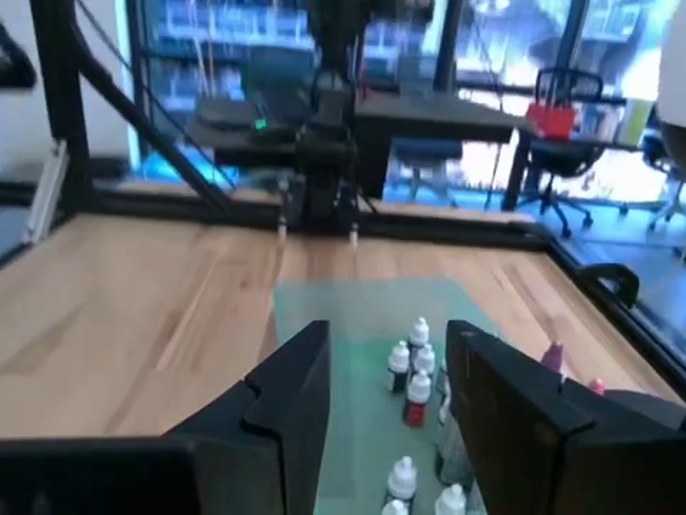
A string stretched from the surface at (485, 427) to the surface at (296, 452) would measure 35 mm.
The real-world distance between the surface at (162, 25) and the surface at (636, 52) is approximately 3326 mm.
Of the surface at (636, 52) and the surface at (418, 218), the one with the larger depth is the surface at (636, 52).
The z-distance from the camera to the surface at (296, 452) is 70 mm.
